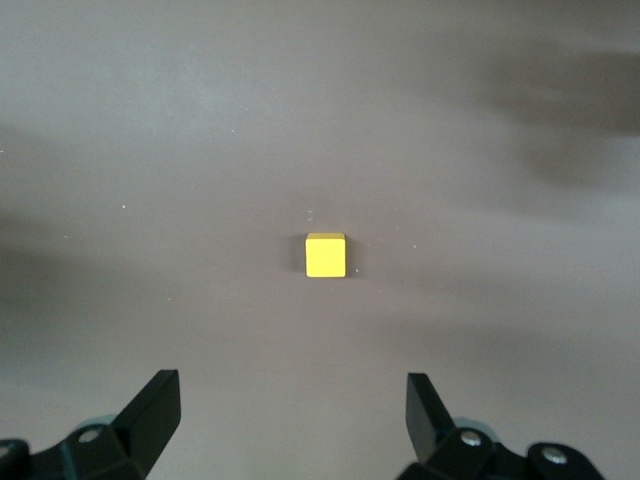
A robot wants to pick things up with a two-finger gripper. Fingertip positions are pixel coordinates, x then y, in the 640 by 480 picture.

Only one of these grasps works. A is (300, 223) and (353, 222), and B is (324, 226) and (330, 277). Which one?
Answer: B

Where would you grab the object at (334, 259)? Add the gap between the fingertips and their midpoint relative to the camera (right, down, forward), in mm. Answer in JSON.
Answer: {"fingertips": [[301, 252], [353, 252]], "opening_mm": 70, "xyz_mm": [6, 15, 525]}

